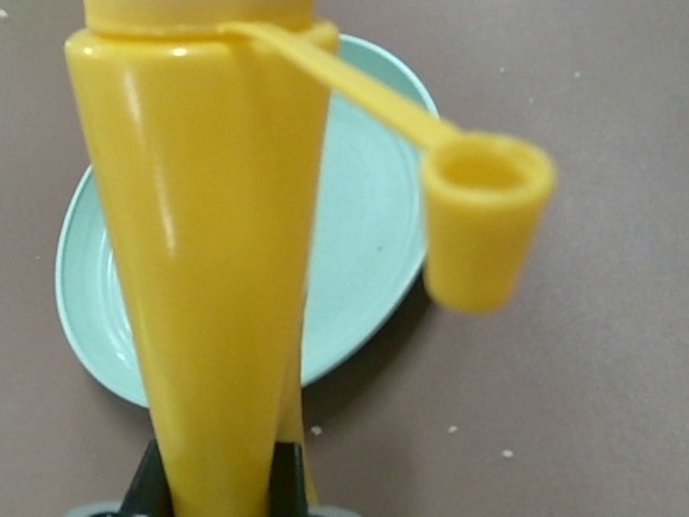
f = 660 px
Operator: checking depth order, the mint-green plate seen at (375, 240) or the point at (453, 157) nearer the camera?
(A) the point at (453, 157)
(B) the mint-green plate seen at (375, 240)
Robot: (A)
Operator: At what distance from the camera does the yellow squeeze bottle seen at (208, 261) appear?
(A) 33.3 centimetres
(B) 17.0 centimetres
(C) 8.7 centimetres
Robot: (C)
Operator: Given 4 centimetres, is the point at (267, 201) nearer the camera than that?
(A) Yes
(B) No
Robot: (B)
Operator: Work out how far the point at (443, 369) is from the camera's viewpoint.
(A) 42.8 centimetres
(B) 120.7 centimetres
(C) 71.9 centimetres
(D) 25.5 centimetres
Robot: (D)
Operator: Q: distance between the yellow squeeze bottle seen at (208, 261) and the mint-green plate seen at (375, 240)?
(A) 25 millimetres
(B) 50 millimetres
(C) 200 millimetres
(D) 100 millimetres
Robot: (C)
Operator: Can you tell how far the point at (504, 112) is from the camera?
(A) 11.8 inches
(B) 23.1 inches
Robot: (A)
